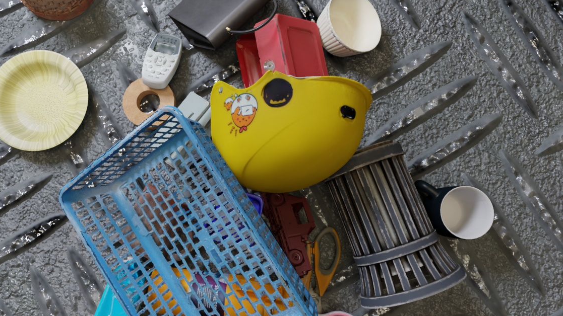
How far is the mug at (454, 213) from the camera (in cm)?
77.3
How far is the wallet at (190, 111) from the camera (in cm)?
79.8
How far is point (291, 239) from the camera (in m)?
0.74
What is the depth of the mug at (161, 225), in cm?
77.9
